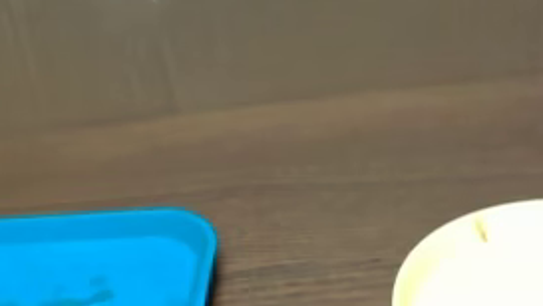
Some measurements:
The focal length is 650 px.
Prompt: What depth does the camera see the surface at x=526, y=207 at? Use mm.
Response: 375 mm

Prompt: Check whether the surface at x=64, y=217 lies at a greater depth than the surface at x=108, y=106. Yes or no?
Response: no

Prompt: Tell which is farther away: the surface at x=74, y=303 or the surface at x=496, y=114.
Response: the surface at x=496, y=114

